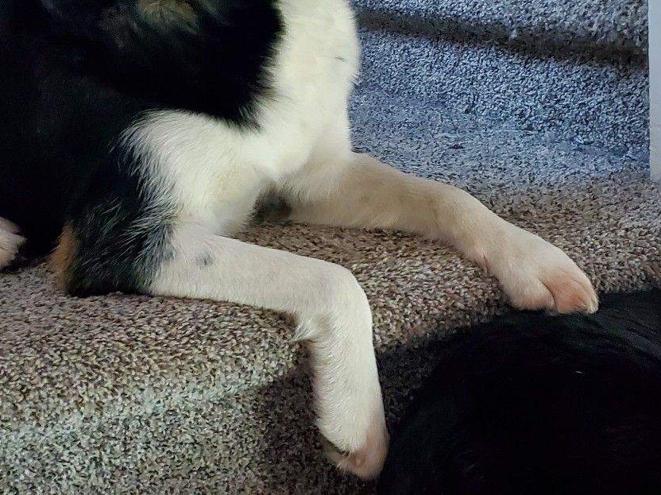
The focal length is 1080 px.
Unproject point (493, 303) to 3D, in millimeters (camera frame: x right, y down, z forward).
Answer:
(151, 51, 999)

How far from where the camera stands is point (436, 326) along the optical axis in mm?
983

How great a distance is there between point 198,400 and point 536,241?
35 centimetres

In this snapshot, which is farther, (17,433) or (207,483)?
(207,483)

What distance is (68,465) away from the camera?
0.92 metres

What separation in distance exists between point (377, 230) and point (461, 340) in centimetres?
23

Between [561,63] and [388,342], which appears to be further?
[561,63]

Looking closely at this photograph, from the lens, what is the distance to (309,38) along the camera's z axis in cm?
109

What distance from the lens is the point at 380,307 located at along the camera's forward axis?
3.15ft

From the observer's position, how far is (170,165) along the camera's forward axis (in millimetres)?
1006

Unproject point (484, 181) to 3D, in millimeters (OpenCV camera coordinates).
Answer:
(180, -77, 1254)

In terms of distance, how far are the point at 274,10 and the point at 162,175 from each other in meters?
0.20

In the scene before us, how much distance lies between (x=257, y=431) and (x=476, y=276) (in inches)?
9.4

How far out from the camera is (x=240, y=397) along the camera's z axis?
96cm

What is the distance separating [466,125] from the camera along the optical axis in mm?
1557

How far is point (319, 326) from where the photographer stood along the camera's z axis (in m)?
0.90

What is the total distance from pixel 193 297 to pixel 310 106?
25 cm

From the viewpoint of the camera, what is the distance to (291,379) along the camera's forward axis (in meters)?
0.96

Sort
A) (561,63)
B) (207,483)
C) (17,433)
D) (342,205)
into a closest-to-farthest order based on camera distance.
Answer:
(17,433) → (207,483) → (342,205) → (561,63)

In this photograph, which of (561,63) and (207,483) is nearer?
(207,483)

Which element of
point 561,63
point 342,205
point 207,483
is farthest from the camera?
point 561,63

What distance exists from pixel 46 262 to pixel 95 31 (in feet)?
0.81

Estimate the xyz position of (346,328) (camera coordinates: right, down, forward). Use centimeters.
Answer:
(1, 6, 89)
